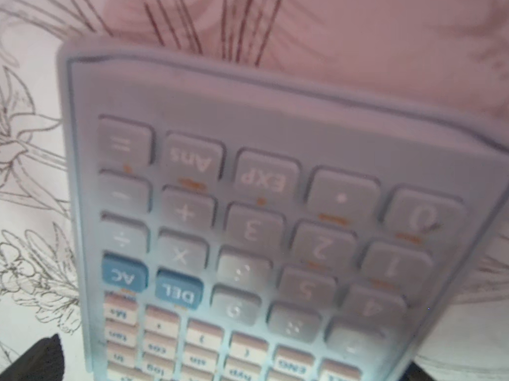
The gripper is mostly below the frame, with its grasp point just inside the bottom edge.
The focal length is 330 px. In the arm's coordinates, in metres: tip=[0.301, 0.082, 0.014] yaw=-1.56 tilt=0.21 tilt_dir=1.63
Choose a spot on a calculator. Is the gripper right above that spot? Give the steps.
Calculator: at (260, 378)
Where the gripper would land: (211, 362)
Error right in the image ≈ 0.014 m
Error up in the image ≈ 0.009 m, ignoring height (the point only appears below the landing spot because of the viewpoint)
Image right, in the arm's axes = (cos(yaw), sin(yaw)) = (cos(-1.56), sin(-1.56)) = (0.011, -1.000)
Image up, in the arm's axes = (-sin(yaw), cos(yaw)) = (1.000, 0.011)
Move = error right × image right + error up × image up = 0.014 × (0.011, -1.000) + 0.009 × (1.000, 0.011) = (0.009, -0.014) m
Goal = tip + move = (0.301, 0.082) + (0.009, -0.014) = (0.310, 0.068) m
Length of the move = √(0.009² + (-0.014)²) = 0.017 m
Lined up (within 0.02 m)? 0.017 < 0.02, so yes
